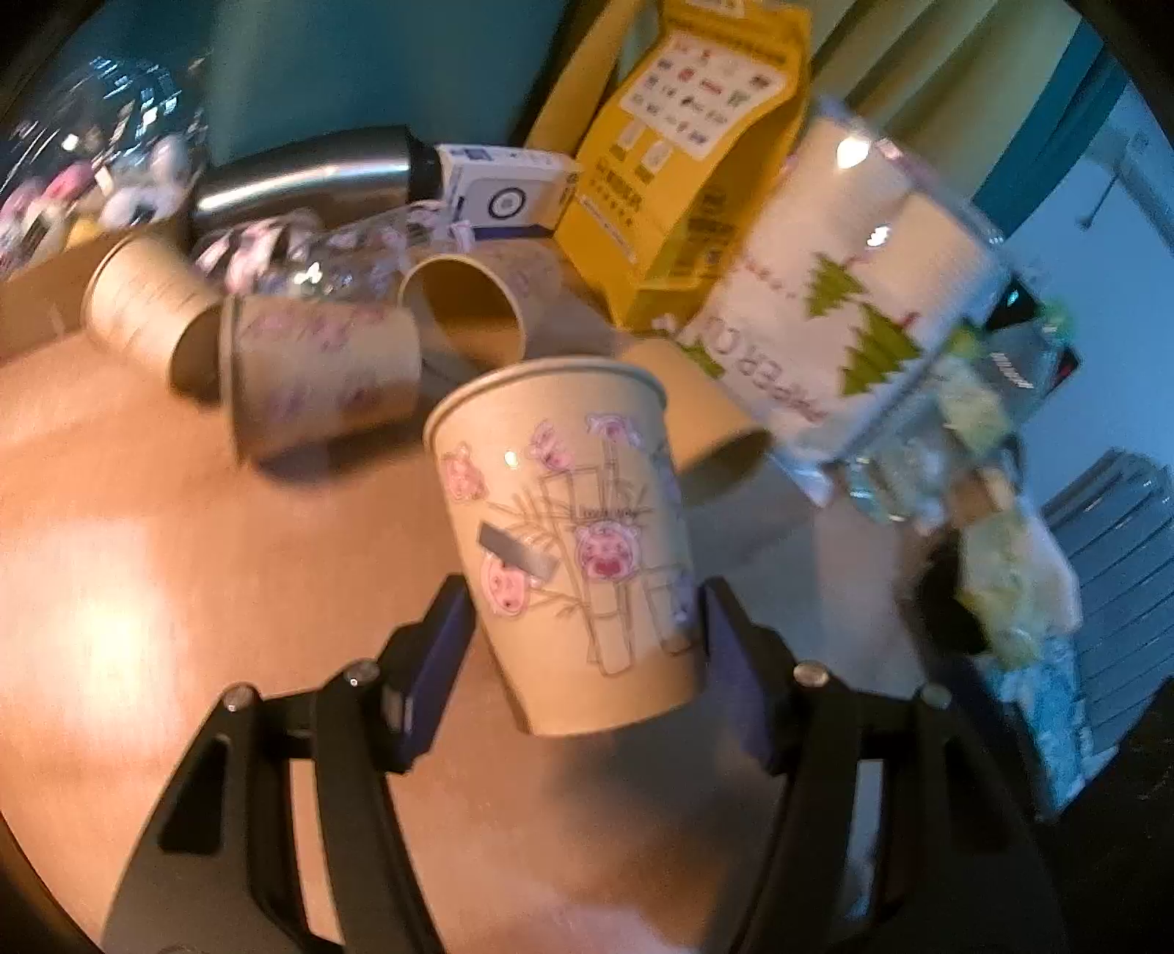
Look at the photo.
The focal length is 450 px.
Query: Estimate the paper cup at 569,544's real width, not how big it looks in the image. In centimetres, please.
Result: 5.5 centimetres
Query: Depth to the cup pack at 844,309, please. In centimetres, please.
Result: 21.8 centimetres
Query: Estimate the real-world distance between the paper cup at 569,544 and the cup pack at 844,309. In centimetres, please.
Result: 22.8 centimetres
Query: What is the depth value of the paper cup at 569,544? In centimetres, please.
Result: 9.5 centimetres
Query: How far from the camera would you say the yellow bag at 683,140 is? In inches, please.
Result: 8.8 inches
